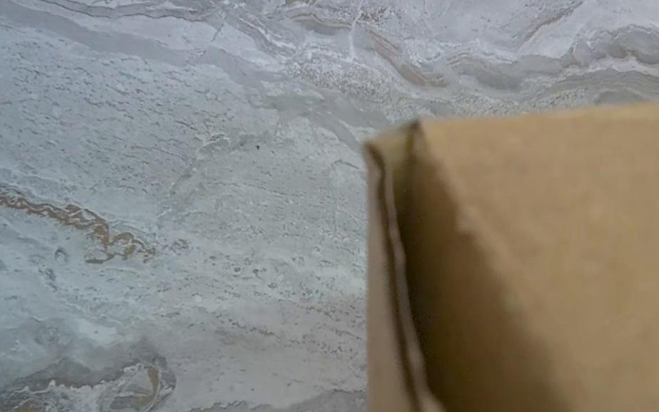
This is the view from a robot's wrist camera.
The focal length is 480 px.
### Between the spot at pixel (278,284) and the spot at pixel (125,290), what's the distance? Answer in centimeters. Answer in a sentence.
The distance of the spot at pixel (278,284) from the spot at pixel (125,290) is about 6.4 centimeters.

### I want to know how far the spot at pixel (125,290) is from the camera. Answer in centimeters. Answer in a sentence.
The spot at pixel (125,290) appears at a camera distance of 21.8 centimeters.

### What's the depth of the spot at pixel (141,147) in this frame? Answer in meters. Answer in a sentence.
The spot at pixel (141,147) has a depth from the camera of 0.256 meters.

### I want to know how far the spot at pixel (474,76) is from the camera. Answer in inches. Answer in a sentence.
The spot at pixel (474,76) appears at a camera distance of 12.0 inches.

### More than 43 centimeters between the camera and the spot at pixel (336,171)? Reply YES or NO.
NO

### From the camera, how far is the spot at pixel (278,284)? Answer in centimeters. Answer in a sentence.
The range from the camera to the spot at pixel (278,284) is 22.5 centimeters.

